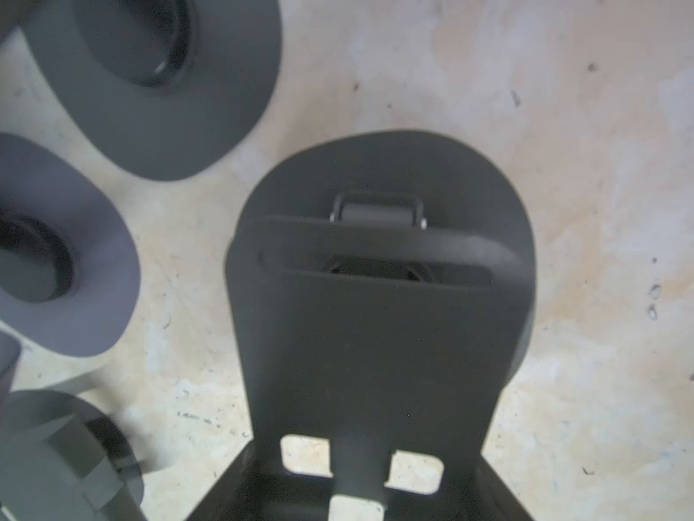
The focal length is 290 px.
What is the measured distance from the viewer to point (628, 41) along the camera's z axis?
0.256 ft

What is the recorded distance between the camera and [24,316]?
0.136 m

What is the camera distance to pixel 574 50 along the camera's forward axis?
0.264ft

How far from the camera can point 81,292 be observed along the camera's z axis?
0.419ft

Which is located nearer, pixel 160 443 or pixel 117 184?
pixel 117 184

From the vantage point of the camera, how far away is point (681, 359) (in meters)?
0.095

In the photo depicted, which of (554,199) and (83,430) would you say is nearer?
(554,199)

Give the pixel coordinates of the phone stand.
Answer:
(381, 337)

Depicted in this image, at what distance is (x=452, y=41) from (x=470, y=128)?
0.074ft

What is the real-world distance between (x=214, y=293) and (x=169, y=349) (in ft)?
0.116

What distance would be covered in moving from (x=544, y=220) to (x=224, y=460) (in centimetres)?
16.7

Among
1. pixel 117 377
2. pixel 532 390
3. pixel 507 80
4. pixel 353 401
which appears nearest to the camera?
pixel 353 401

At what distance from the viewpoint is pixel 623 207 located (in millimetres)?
87

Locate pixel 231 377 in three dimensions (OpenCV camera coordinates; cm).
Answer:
(-5.0, 4.8, 12.7)

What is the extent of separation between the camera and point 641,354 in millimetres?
97

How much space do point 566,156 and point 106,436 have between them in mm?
216

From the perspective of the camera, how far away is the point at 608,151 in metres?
0.084

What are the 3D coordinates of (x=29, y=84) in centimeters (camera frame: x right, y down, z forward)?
(-10.9, -5.6, 10.9)
